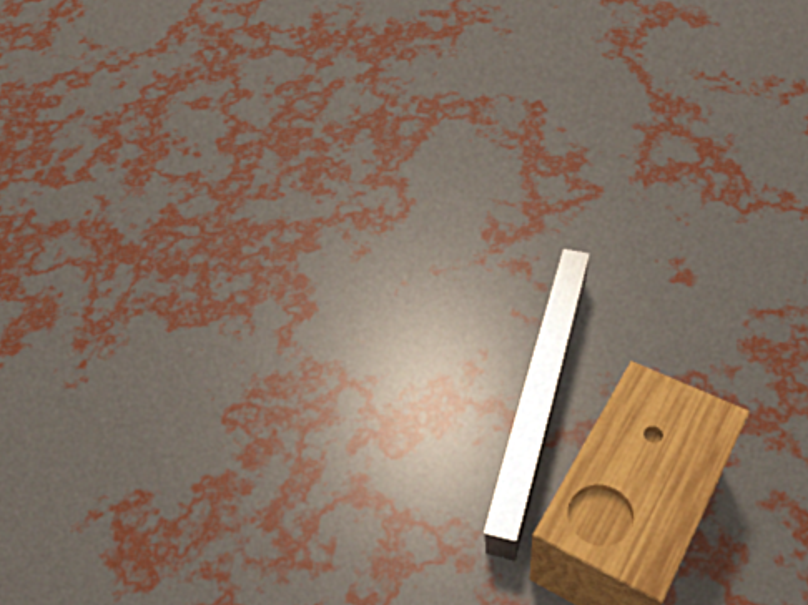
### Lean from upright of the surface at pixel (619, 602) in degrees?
0°

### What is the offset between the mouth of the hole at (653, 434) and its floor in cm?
0.4cm

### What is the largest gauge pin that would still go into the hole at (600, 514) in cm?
2.1cm

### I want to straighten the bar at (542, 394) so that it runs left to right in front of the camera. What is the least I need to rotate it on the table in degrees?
72°

